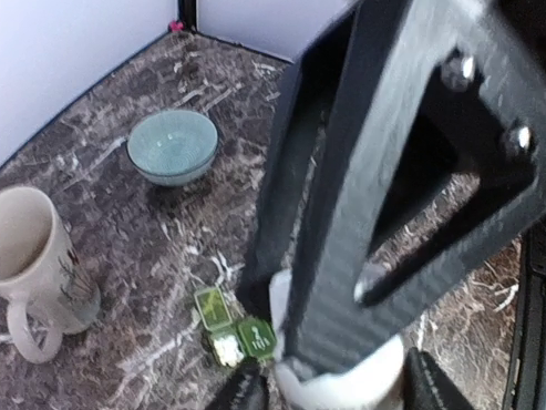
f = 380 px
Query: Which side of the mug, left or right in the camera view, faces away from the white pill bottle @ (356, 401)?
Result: left
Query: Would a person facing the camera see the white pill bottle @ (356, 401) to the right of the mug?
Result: no
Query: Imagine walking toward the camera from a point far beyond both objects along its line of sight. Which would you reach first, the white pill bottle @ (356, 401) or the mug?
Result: the mug
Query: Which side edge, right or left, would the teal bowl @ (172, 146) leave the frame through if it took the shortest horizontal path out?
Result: left
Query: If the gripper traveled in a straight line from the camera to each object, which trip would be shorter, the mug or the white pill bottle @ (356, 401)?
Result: the white pill bottle
